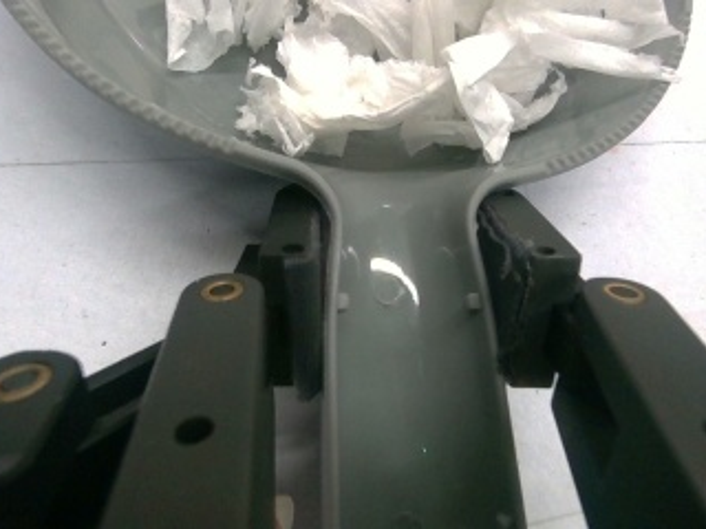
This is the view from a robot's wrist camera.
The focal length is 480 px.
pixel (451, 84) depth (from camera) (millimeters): 99
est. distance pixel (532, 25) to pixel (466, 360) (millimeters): 75
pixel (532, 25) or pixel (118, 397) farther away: pixel (532, 25)
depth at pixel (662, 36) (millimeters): 106
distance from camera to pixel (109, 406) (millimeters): 68
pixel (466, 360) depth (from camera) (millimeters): 79
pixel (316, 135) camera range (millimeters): 103
